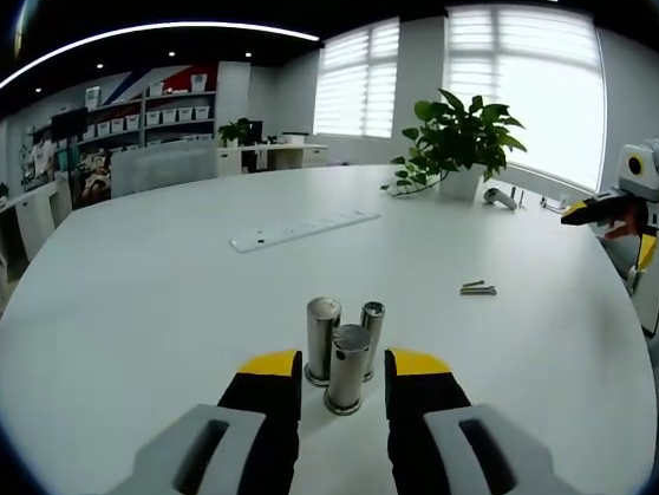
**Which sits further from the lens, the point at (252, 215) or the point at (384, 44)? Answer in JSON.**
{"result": "point at (384, 44)"}

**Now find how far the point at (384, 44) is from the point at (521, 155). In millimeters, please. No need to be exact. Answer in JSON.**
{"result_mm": 2322}

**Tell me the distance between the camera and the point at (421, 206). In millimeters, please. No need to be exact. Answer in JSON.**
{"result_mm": 600}

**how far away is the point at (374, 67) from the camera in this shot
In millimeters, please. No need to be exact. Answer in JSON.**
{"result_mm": 2745}

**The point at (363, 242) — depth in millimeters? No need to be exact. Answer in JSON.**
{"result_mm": 376}

